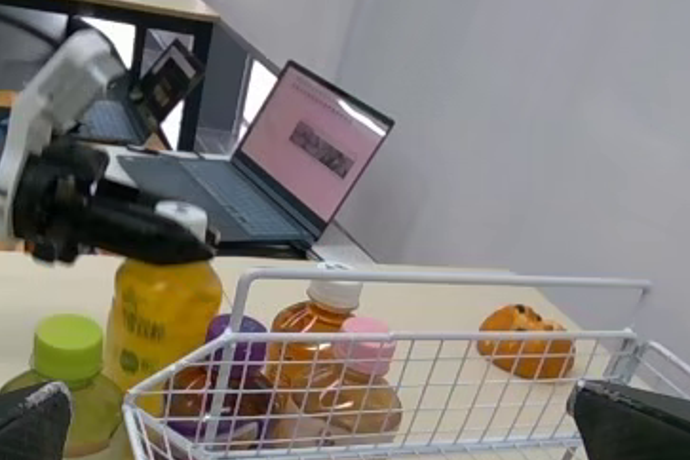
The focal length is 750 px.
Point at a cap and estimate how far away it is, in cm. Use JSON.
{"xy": [65, 337], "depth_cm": 32.7}
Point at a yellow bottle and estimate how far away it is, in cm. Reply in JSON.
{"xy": [162, 308], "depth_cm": 40.5}
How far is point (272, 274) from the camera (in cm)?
25.8
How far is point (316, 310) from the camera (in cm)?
43.7
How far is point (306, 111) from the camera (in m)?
1.29
